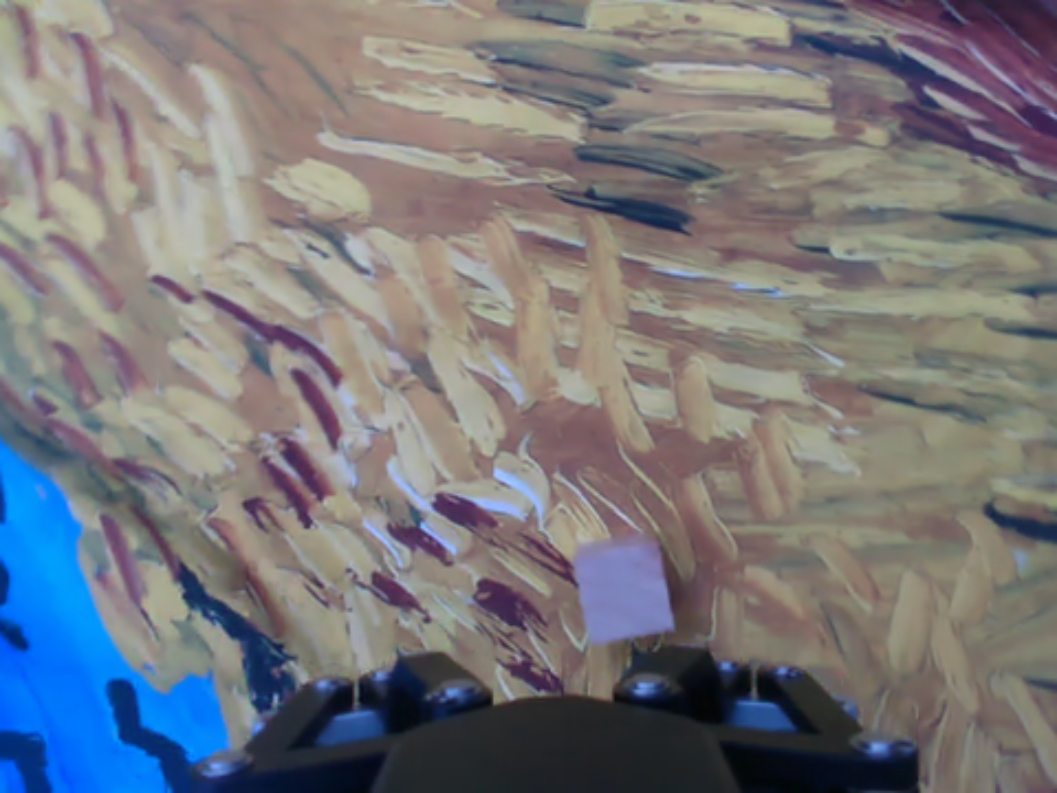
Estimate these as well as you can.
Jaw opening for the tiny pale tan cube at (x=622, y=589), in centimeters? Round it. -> Roughly 3 centimeters.
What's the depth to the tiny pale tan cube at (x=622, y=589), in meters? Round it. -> Roughly 0.34 meters.
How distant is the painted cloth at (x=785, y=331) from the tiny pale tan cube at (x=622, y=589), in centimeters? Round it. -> Roughly 11 centimeters.
